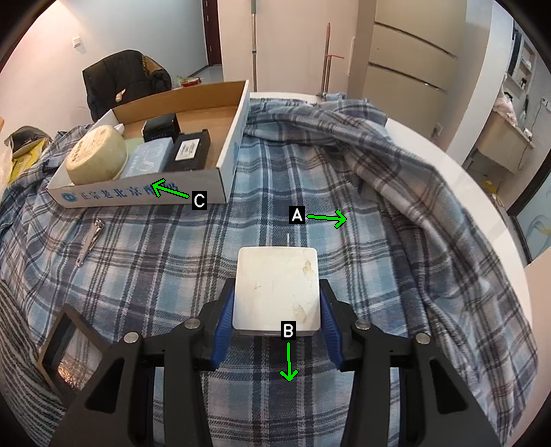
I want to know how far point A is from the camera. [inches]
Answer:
6.2 inches.
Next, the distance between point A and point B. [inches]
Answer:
4.7 inches.
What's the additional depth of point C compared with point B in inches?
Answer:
1.8 inches.
